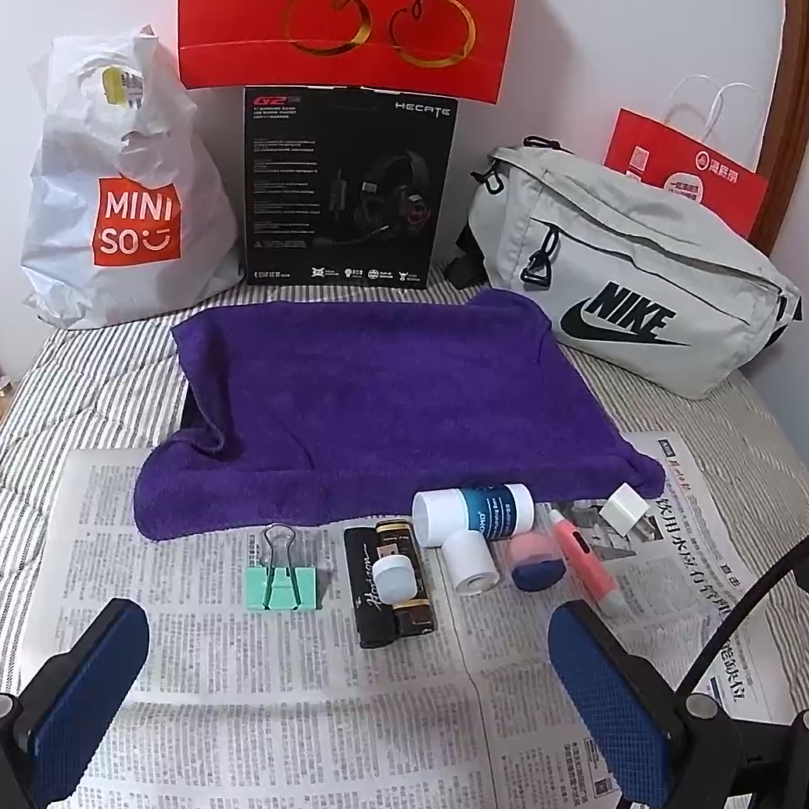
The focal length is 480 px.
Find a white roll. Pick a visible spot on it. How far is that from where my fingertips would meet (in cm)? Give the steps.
Where the fingertips would meet: at (348, 591), depth ≈ 13.1 cm
White roll: at (470, 561), depth ≈ 27.6 cm
Ahead = object depth − fingertip depth = 27.6 − 13.1 = 14.5 cm
Right of the fingertips ≈ 7.3 cm
Down from the fingertips ≈ 2.2 cm
Total distance = √(ahead² + right² + down²) = √(14.5² + 7.3² + 2.2²) = 16.4 cm
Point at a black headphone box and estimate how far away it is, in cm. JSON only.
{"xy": [349, 190], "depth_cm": 44.1}
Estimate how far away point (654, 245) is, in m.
0.388
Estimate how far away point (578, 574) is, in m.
0.297
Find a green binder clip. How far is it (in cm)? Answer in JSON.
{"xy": [281, 585], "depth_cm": 27.2}
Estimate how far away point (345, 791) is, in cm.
20.2
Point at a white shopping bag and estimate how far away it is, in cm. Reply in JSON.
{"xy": [123, 190], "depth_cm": 34.5}
